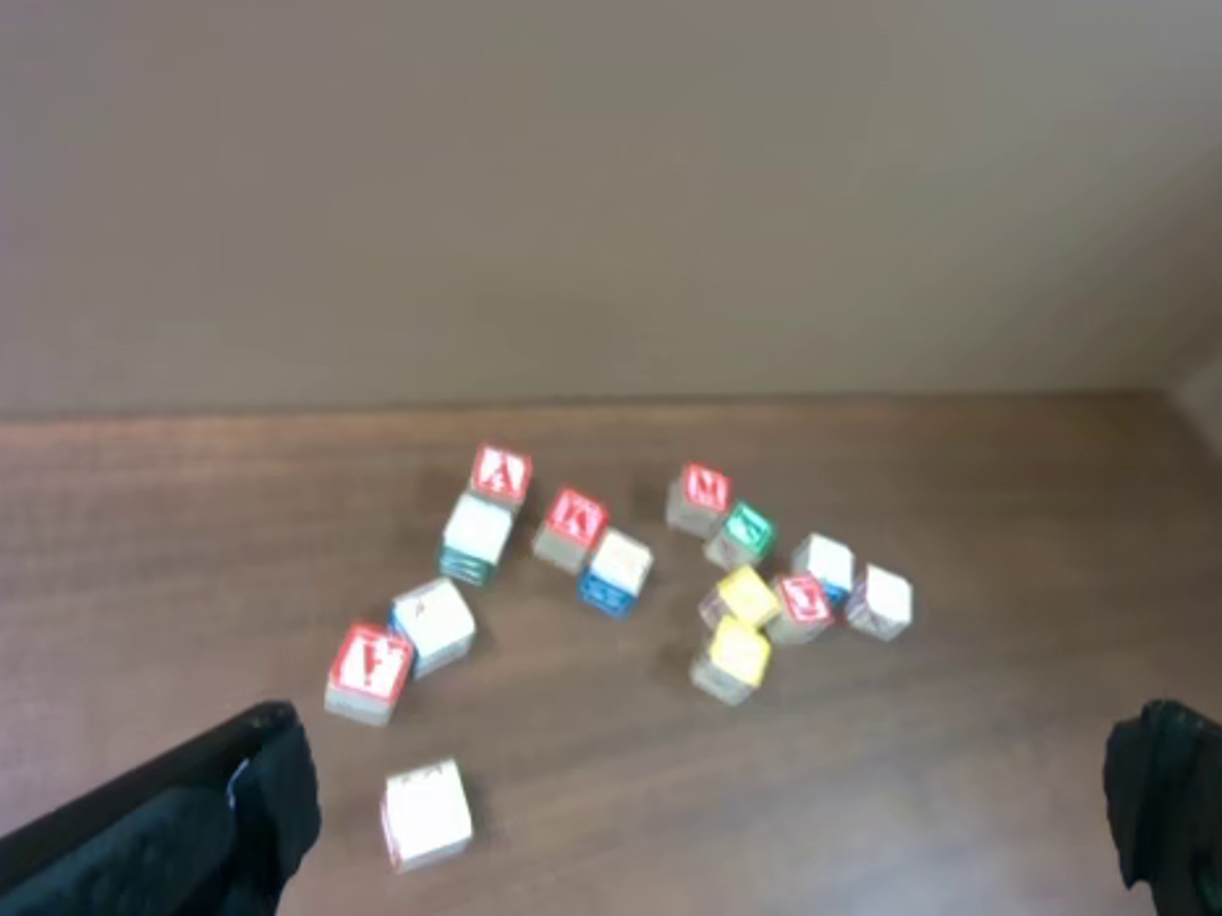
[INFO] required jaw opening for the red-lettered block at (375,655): 3 centimetres.
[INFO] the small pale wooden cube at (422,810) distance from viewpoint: 36 centimetres.
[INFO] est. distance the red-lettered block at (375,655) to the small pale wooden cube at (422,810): 7 centimetres.
